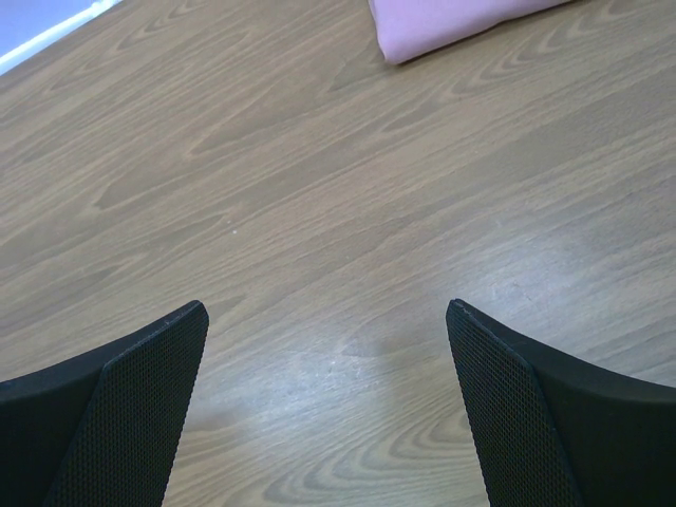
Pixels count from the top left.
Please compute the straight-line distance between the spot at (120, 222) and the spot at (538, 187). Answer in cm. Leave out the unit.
34.1

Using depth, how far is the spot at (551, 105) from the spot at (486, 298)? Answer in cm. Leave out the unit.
14.2

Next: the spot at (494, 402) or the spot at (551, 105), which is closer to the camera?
spot at (494, 402)

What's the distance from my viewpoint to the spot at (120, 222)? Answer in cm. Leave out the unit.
36.9

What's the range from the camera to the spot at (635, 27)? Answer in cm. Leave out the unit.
27.9

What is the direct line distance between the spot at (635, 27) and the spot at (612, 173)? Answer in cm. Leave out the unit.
10.9

